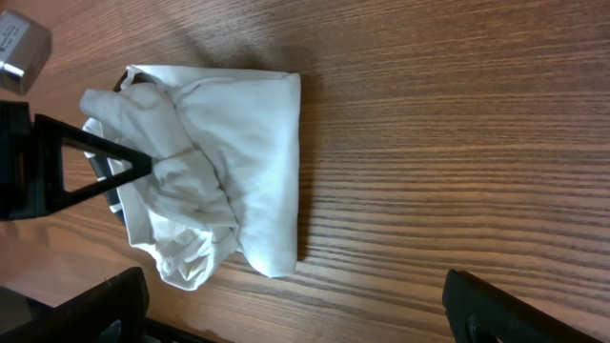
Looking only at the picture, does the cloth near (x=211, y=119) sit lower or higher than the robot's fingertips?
Higher.
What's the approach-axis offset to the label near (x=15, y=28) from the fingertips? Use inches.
Around 5.3 in.
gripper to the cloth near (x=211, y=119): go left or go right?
Left.
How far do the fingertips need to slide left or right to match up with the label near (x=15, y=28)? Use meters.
0.175 m to the left.
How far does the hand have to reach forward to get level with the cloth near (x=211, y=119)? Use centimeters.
Around 15.7 cm.
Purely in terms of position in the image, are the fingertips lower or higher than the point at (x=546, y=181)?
Lower.
